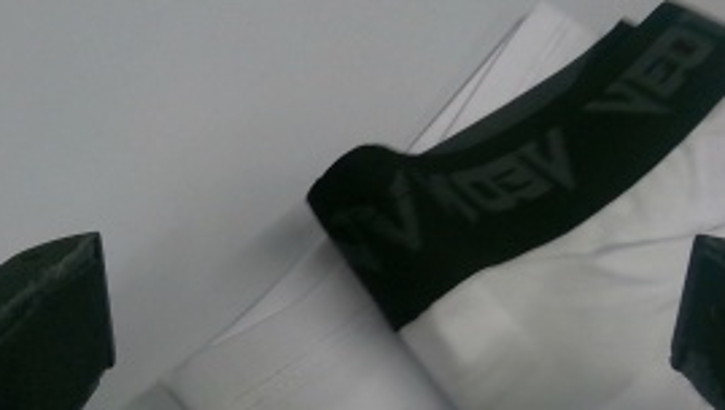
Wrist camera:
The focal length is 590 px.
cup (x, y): No cup in this image.
depth at the waistband seen at <524, 179>: 0.160 m.
pixel <17, 370> depth: 0.063 m.
pixel <238, 44> / pixel <720, 9> distance: 0.200 m.
